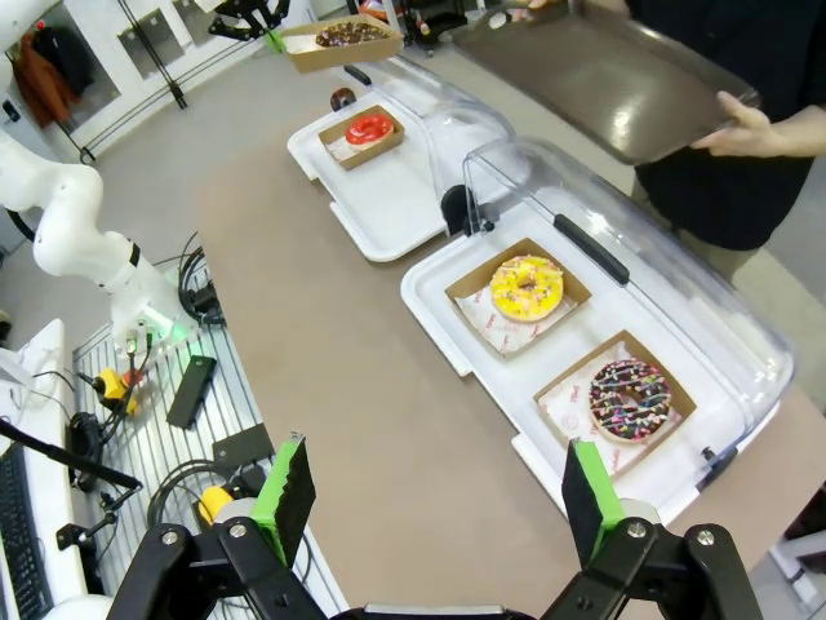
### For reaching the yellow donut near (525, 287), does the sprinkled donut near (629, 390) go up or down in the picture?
Up.

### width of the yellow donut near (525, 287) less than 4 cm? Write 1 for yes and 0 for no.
0

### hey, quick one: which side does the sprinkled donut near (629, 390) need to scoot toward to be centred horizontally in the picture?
Left.

